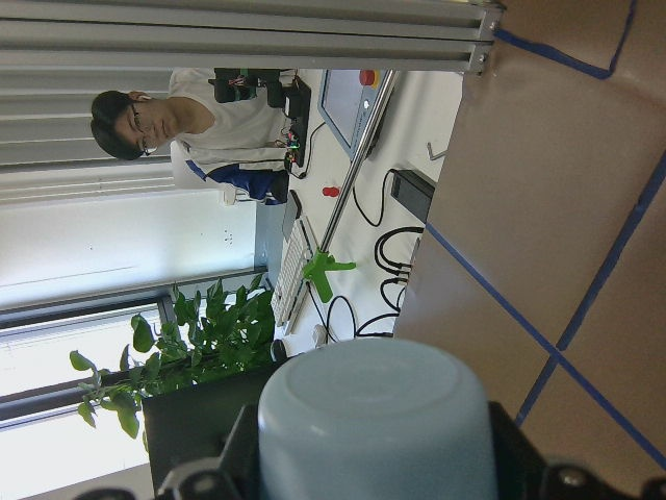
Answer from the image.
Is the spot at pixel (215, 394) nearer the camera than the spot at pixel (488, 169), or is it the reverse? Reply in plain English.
It's the spot at pixel (488, 169).

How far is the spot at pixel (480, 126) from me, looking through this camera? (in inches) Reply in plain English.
About 20.6 inches.

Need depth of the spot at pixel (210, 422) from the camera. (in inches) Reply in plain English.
Roughly 37.5 inches.

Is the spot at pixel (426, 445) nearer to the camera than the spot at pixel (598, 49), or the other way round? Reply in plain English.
I'd say the spot at pixel (426, 445).

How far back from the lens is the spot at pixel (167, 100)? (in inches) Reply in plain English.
The spot at pixel (167, 100) sits about 55.8 inches away.

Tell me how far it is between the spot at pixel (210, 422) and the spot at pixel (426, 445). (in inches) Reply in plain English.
That's roughly 37.2 inches.

